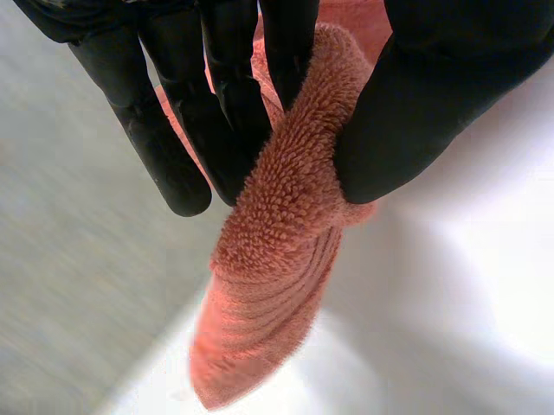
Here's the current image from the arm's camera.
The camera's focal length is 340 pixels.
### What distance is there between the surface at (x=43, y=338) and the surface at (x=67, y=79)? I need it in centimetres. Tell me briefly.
The distance separating the surface at (x=43, y=338) and the surface at (x=67, y=79) is roughly 43.5 cm.

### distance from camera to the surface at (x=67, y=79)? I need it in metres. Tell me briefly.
Looking through the camera, the surface at (x=67, y=79) is about 0.559 m away.

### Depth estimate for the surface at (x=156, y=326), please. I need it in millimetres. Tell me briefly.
Looking through the camera, the surface at (x=156, y=326) is about 625 mm away.

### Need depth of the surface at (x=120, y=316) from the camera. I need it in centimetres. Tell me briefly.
Looking through the camera, the surface at (x=120, y=316) is about 60.2 cm away.

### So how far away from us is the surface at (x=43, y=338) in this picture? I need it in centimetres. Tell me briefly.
The camera sees the surface at (x=43, y=338) at a depth of 56.1 cm.

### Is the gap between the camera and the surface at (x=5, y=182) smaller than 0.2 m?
No.

